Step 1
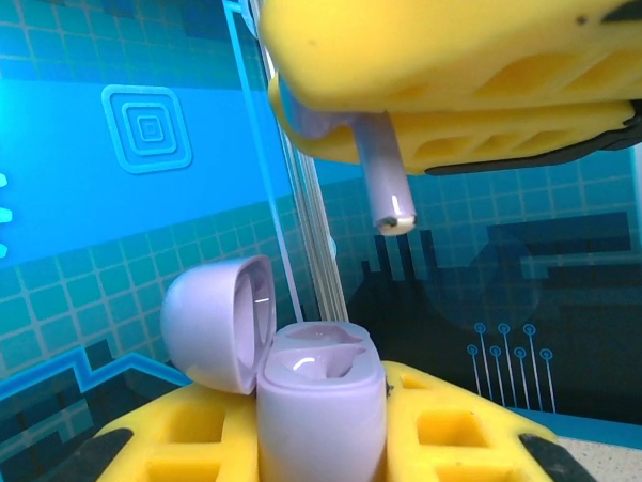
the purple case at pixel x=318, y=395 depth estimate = 6.5 cm
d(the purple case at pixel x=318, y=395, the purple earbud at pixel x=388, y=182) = 3.4 cm
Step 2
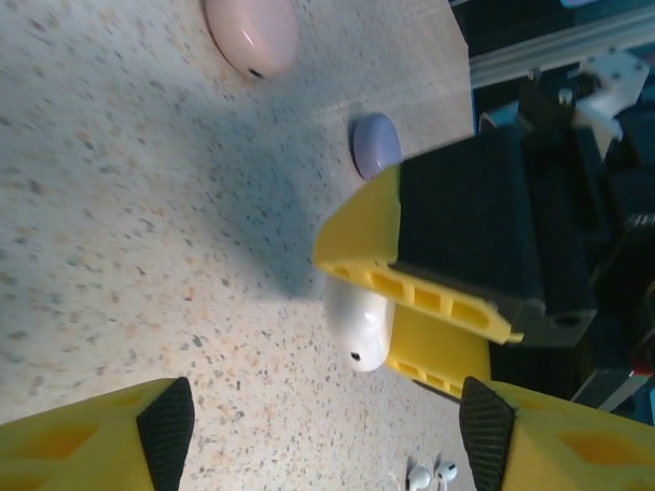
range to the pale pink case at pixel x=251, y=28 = 16.7 cm
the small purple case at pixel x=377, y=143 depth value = 27.4 cm
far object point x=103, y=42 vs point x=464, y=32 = point x=464, y=32
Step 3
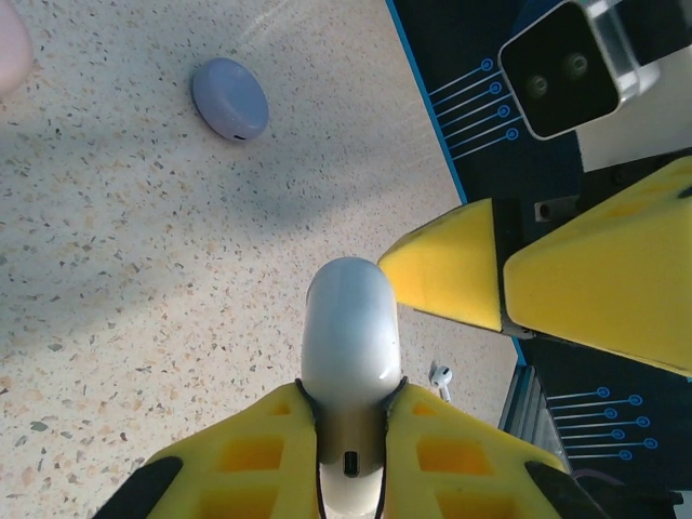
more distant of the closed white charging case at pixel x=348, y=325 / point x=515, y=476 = the closed white charging case at pixel x=348, y=325
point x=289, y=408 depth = 8.1 cm
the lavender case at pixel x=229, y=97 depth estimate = 23.6 cm
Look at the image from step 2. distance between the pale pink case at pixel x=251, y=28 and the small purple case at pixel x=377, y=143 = 12.6 cm
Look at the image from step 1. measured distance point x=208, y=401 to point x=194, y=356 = 1.2 cm
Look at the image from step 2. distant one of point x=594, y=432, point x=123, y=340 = point x=123, y=340
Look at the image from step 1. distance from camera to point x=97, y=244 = 49.1 cm
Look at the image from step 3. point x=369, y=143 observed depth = 41.9 cm
